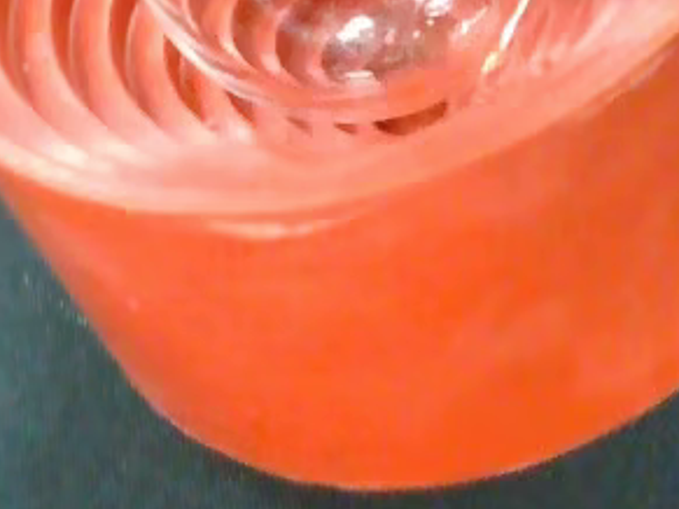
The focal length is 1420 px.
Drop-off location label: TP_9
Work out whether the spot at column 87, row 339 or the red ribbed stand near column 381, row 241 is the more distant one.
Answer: spot at column 87, row 339
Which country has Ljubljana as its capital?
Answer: Ljubljana is the capital of Slovenia.
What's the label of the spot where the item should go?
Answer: TP_9
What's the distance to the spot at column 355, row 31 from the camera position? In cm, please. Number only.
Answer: 14.4
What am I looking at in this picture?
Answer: It's a close-up of a reddish-orange round holder with a ridged inside, with a clear, shiny rounded object resting in it, on a dark surface.
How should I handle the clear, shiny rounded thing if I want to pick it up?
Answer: Treat it as if it could break, gripping it gently and lifting it slowly straight up.
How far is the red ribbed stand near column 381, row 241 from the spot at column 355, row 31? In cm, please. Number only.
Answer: 3.1
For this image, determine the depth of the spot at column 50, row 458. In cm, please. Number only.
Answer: 17.2
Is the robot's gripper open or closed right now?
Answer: I can't tell, because no gripper fingers are visible in the photo.
